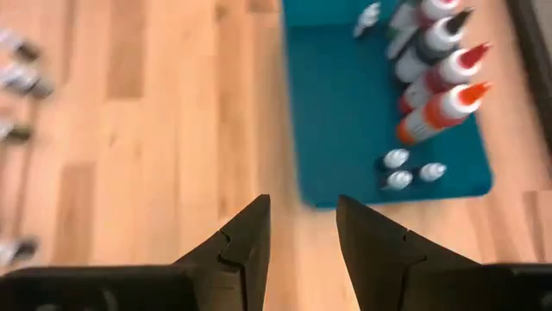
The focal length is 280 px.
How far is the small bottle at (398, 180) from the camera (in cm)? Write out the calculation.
Actual size ≈ 3.2 cm
Edge pixels: (382, 180), (411, 180)
Size in pixels = 411 - 382 = 29 px
Distance from the camera = focal length * actual size / size in pixels = 280 * 3.2 / 29 = 30.9 cm
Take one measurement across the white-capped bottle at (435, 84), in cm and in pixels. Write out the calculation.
Actual size ≈ 11.2 cm
Edge pixels: (400, 110), (490, 46)
Size in pixels = sqrt((490 - 400)^2 + (110 - 46)^2) = 110 px
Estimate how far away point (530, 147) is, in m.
0.34
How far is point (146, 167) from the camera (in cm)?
31.9
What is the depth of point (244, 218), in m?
0.08
